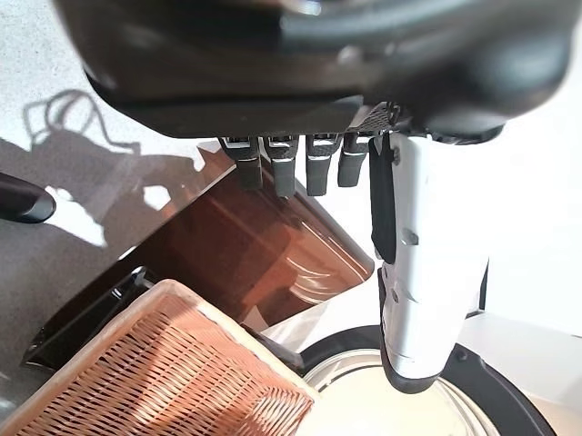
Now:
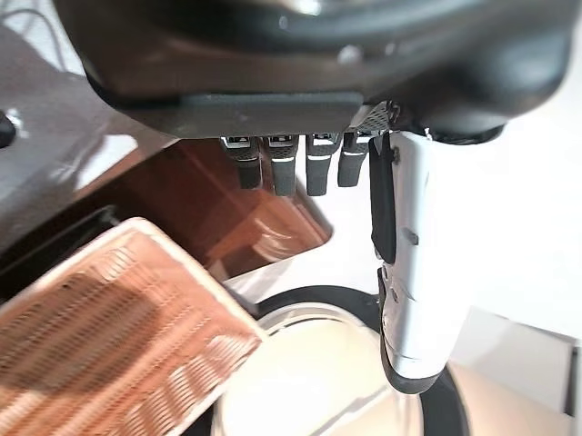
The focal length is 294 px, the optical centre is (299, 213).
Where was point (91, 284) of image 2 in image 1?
[126, 355]
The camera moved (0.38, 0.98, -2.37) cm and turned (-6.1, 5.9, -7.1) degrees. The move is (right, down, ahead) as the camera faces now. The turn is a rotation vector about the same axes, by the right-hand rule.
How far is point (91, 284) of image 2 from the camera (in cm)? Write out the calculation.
Match in image 1: (126, 355)
Lens distortion: small
Corrected for the turn = (126, 355) rotated by (6.1, -5.9, 7.1) degrees = (76, 302)
Shift in y = 302 - 284 = 18 px
Pixels from centre = 302 - 213 = 89 px
Depth = (focal length * move down - pixels from centre * move ahead) / shift = (294 * 0.98 - 89 * (-2.37)) / 18 = (288.12 - (-210.93)) / 18 = 499.05 / 18 = 27.7 cm
